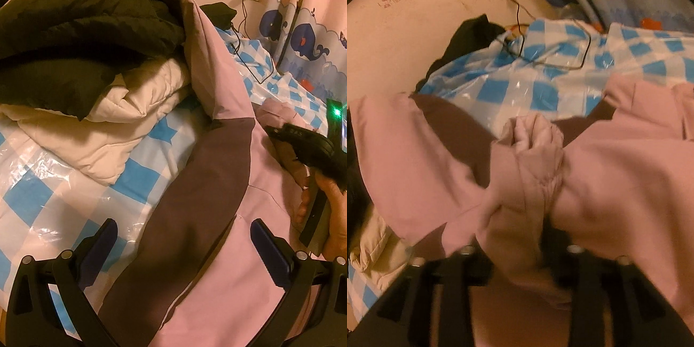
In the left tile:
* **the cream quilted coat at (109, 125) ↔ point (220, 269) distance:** 21 cm
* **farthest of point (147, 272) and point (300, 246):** Point (300, 246)
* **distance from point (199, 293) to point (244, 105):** 26 cm
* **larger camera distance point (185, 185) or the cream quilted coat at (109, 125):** Point (185, 185)
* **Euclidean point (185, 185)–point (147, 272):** 11 cm
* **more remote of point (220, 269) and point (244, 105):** Point (244, 105)
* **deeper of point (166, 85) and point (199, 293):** Point (166, 85)
